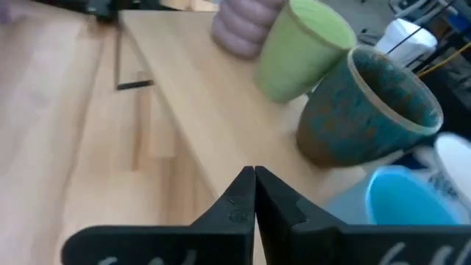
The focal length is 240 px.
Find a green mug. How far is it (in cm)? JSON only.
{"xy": [311, 39], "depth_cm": 22.3}
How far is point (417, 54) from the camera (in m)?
2.18
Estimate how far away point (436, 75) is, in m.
1.76
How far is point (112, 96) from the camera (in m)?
0.40
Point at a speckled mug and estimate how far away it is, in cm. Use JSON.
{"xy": [372, 111], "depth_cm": 18.2}
